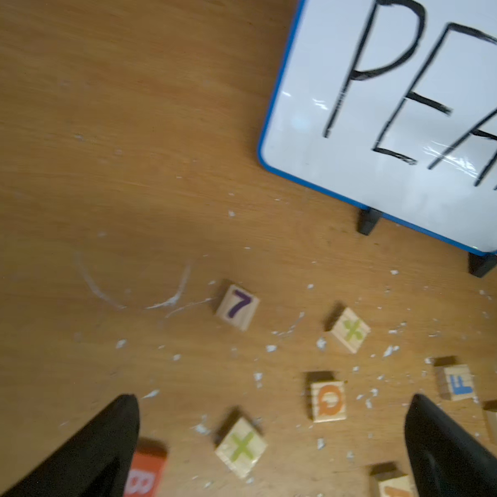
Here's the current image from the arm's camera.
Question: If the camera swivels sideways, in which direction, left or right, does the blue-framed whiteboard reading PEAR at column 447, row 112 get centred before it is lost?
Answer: right

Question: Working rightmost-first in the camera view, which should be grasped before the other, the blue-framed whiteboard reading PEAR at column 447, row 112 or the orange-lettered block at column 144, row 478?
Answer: the blue-framed whiteboard reading PEAR

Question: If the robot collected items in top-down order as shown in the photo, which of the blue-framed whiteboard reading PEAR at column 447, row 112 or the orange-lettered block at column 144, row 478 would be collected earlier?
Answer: the blue-framed whiteboard reading PEAR

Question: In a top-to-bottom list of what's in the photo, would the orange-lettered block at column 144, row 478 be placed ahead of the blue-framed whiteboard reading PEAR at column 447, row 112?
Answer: no

